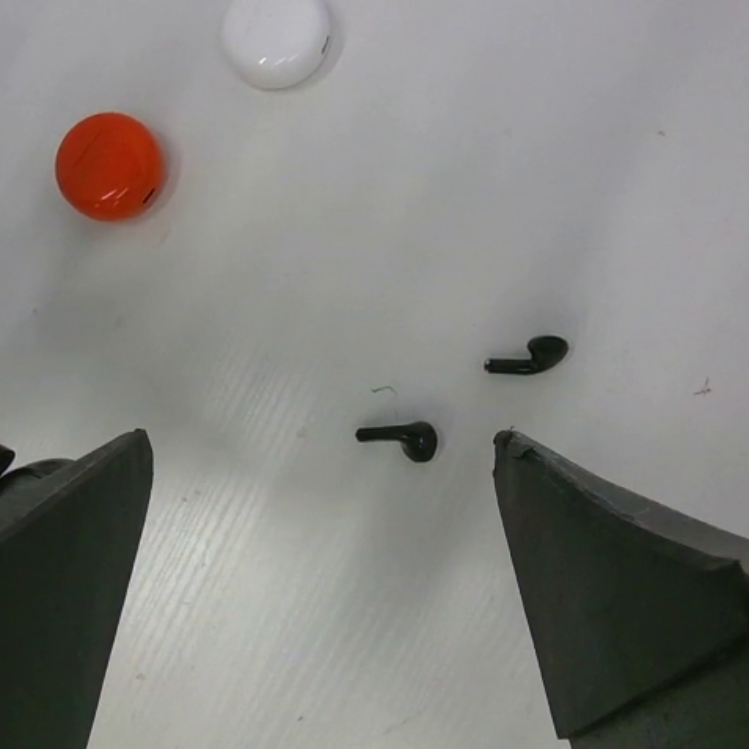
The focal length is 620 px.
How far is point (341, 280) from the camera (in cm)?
26.5
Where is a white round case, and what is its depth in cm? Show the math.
Pixel: (278, 35)
Edges: (222, 43), (330, 43)
Span in the image = 330 − 222 = 108 px
Physical span ≈ 4.8 cm
Depth = focal length × physical span / span in the image = 620 × 4.8 / 108 = 27.6 cm
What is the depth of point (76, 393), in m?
0.277
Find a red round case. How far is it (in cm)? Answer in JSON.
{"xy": [109, 165], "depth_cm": 26.9}
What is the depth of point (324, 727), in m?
0.242
